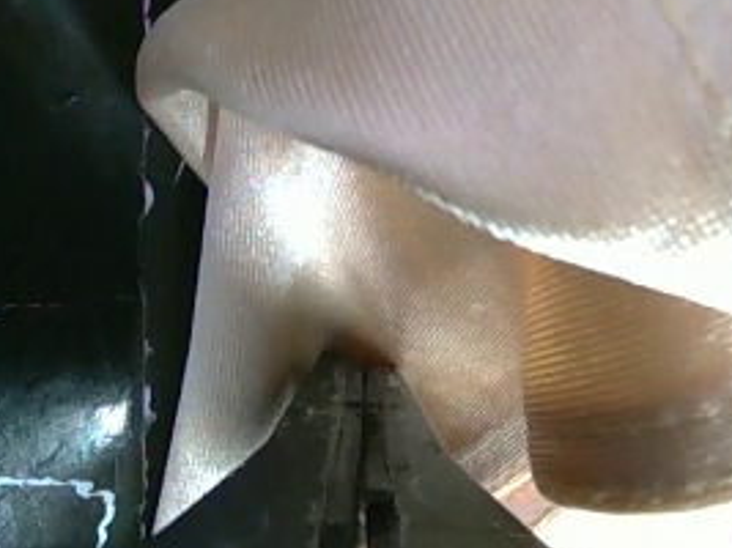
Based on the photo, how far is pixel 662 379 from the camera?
0.115 meters

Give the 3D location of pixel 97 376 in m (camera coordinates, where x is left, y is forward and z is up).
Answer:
(0.031, 0.124, -0.012)

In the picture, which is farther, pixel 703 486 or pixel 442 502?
pixel 703 486

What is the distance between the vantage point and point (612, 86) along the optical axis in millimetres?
87

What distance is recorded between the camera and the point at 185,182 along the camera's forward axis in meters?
0.118

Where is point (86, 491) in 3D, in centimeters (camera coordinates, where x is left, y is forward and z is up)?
(3.5, 13.3, -2.7)

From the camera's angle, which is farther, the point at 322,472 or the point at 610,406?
the point at 610,406

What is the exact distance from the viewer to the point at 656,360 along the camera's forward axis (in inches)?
4.52

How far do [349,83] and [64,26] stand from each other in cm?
2.7

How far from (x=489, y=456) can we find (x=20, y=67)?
0.078 metres

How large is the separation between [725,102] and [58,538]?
9.6 cm

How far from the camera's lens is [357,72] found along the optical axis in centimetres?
9.4

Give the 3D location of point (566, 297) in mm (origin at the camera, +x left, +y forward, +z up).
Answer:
(-22, 119, -3)

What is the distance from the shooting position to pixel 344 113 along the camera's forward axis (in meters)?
0.095

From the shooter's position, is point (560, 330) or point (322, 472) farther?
point (560, 330)

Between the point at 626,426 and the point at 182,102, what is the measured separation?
60 mm

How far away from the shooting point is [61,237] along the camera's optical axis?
0.362 ft

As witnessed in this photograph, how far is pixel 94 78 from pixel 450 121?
0.116ft

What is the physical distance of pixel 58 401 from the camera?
0.401 feet

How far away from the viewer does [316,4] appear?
0.312 feet

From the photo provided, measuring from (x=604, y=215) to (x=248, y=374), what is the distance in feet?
0.188
